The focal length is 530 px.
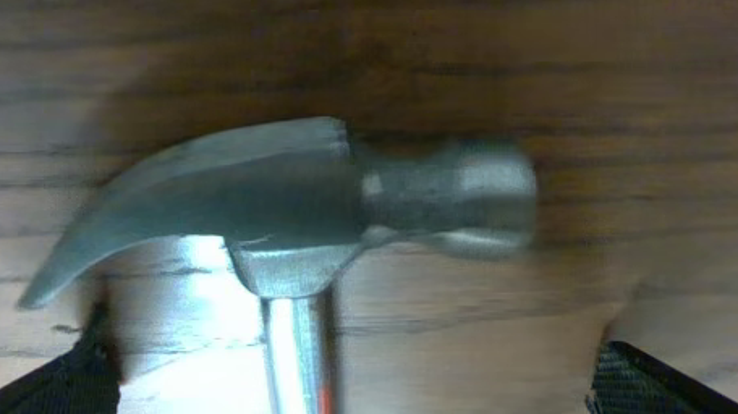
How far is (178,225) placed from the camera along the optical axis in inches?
2.69

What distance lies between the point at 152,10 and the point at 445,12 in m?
0.037

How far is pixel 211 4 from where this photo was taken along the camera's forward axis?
6.4cm

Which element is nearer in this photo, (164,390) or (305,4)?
(305,4)

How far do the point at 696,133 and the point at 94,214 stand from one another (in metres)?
0.087

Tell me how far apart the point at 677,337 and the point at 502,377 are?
0.032 m

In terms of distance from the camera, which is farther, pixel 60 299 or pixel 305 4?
pixel 60 299

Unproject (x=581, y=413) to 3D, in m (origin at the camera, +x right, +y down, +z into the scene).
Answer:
(0.043, 0.042, 0.109)

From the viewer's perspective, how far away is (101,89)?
6.9 cm

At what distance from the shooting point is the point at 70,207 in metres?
0.078

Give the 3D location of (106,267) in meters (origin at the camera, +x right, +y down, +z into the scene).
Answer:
(-0.043, 0.010, 0.085)

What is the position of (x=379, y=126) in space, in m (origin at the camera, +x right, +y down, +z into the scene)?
(0.001, -0.011, 0.074)

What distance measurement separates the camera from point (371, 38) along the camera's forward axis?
0.067m

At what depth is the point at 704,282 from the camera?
91mm

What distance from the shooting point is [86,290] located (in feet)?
0.286

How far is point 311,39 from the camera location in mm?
67

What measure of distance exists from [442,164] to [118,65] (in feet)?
0.146

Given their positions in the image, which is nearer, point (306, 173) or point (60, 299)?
point (306, 173)

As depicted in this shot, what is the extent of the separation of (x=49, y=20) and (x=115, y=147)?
0.018 m

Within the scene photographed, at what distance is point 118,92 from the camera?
0.227ft

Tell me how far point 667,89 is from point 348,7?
45 millimetres
